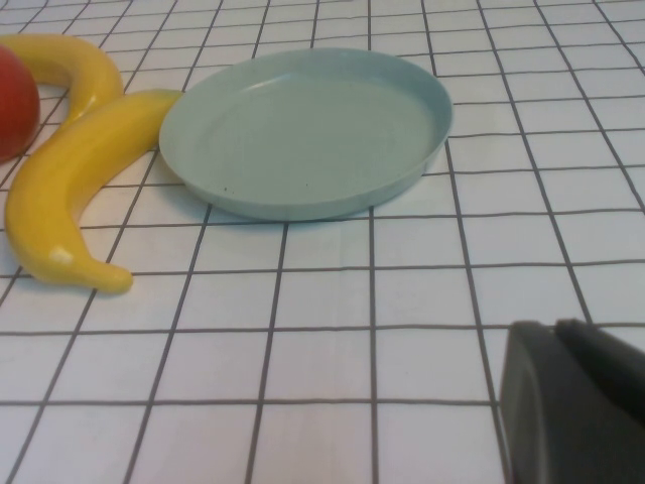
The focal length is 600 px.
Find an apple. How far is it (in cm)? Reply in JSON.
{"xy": [18, 91], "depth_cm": 39.5}
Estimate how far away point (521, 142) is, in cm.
38.8
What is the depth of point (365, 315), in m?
0.292
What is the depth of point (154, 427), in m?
0.254
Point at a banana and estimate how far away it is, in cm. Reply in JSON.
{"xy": [58, 178], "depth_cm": 33.3}
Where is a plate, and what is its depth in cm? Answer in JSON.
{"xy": [314, 133], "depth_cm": 40.5}
